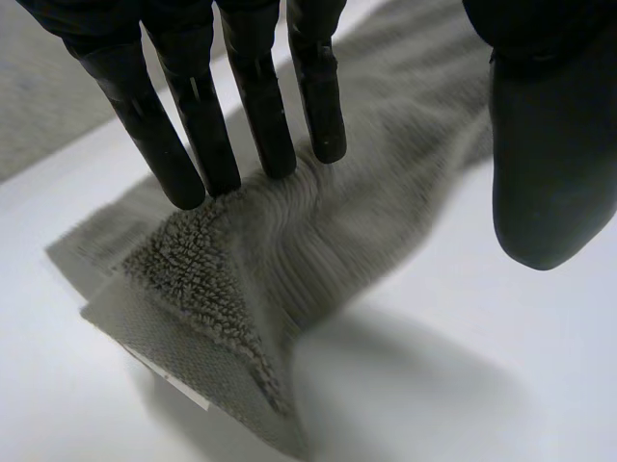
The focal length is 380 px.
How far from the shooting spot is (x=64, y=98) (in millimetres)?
608

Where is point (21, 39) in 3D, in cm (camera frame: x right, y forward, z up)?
(-42.3, 55.3, 28.7)

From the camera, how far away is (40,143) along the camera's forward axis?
607 mm

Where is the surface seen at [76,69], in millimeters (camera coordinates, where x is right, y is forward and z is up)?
(-376, 605, 266)

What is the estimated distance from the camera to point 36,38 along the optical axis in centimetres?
56.3

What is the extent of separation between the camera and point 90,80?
622 millimetres

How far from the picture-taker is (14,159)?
0.592 metres

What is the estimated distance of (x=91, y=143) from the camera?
59.4 centimetres

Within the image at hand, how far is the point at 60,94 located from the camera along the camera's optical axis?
0.603m

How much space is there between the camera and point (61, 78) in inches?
23.49

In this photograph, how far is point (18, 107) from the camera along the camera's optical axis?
1.888 feet
